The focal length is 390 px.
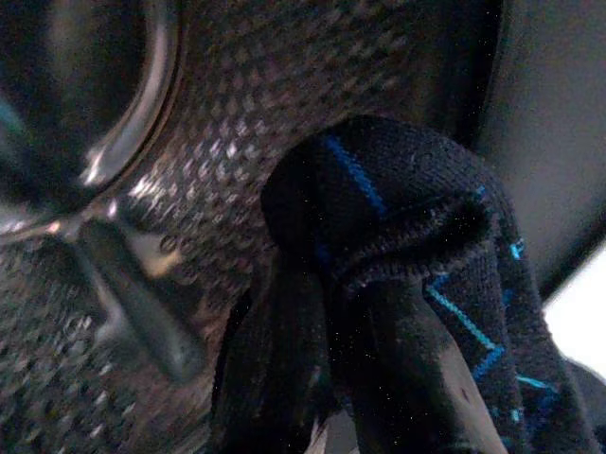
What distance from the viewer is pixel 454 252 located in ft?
0.236

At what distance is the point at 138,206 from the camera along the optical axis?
0.433 metres

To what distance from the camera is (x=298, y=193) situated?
0.081 metres

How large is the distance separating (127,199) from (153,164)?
5.1 centimetres

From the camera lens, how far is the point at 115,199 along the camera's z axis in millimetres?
444

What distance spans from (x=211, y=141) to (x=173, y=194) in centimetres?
7.4

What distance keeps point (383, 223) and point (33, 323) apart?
401 mm

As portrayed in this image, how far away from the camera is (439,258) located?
7.1 centimetres

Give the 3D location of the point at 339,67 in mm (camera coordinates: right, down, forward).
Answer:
(25, -122, 296)

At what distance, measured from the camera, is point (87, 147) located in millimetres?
444

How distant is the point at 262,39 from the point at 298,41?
42mm

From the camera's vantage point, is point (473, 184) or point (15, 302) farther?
point (15, 302)

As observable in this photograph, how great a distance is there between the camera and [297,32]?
0.309m

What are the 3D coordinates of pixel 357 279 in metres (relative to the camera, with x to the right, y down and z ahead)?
(0.009, 0.010, 0.070)

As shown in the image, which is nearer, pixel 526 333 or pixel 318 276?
pixel 318 276

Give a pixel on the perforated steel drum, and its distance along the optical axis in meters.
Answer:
(219, 113), 0.392 meters

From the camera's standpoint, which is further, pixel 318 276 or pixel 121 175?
pixel 121 175

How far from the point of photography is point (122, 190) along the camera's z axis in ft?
1.456
